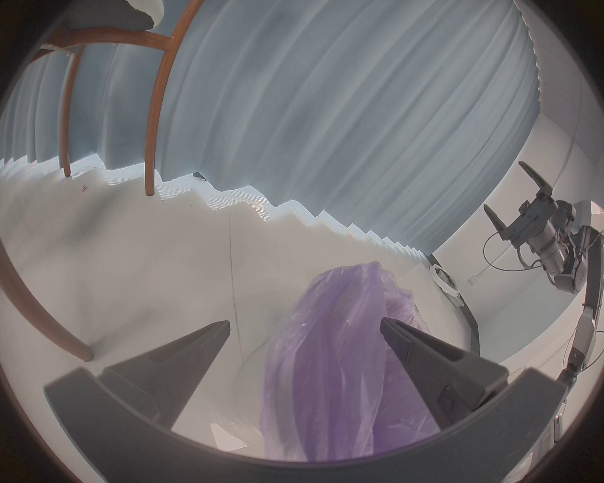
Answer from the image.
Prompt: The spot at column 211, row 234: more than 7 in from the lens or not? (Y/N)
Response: Y

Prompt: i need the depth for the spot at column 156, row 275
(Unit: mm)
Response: It's roughly 268 mm from the lens.

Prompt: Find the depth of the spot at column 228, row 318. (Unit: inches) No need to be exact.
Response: About 12 in.

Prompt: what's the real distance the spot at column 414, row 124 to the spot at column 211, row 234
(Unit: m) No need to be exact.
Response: About 0.88 m apart.

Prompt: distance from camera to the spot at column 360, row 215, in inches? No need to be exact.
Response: Close to 34 in.

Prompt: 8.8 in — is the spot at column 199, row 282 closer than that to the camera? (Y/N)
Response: N

